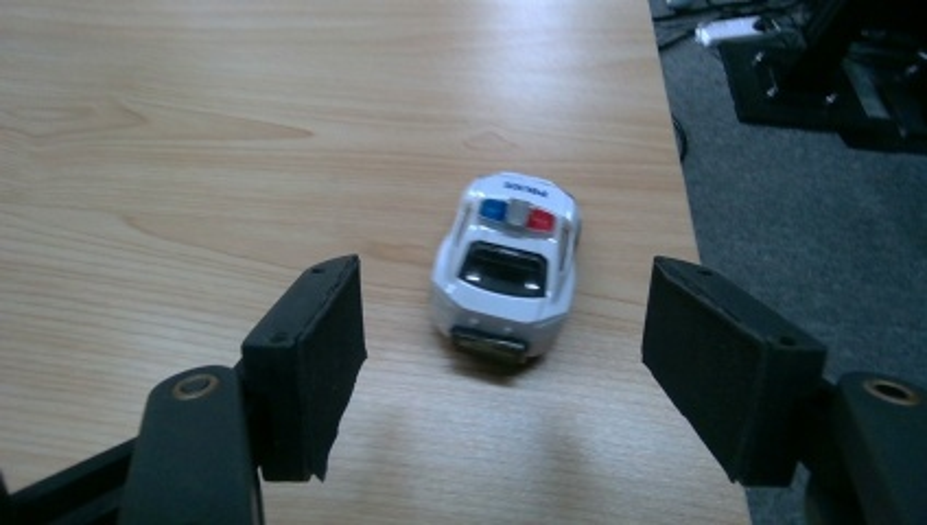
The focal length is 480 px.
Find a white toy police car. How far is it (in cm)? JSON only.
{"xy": [503, 283], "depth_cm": 12.9}
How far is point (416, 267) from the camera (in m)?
0.164
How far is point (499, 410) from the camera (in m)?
0.139
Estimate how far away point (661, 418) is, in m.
0.138
